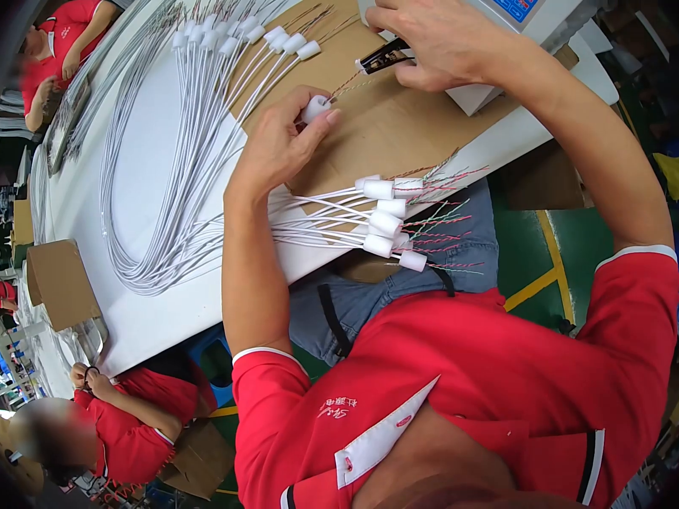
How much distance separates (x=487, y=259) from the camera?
435mm

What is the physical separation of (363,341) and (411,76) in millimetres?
390

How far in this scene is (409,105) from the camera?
0.299 metres

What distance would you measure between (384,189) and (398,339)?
0.693 feet

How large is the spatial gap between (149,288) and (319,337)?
364mm

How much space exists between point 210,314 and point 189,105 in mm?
358

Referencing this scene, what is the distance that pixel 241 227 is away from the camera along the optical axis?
0.267m

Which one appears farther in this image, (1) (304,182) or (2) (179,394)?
(2) (179,394)

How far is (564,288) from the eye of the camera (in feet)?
3.041

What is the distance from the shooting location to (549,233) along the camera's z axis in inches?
36.33

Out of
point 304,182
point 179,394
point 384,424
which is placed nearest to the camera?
point 384,424

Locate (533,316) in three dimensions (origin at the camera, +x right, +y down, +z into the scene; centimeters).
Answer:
(94.9, 30.8, 99.1)

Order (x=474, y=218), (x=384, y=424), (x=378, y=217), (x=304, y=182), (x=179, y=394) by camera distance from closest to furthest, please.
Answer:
1. (x=384, y=424)
2. (x=378, y=217)
3. (x=304, y=182)
4. (x=474, y=218)
5. (x=179, y=394)

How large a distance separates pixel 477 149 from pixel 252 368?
0.405 m

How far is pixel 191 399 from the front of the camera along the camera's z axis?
754 mm

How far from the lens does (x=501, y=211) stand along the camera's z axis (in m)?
0.942

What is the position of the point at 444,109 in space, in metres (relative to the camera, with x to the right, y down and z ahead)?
(0.141, -0.193, 0.289)

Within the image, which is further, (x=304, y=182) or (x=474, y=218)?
(x=474, y=218)

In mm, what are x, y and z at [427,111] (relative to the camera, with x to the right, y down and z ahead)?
(117, -189, 295)

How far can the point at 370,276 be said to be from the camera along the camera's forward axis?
62.7 cm

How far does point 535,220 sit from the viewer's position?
0.915 m

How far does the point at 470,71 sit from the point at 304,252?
11.53 inches
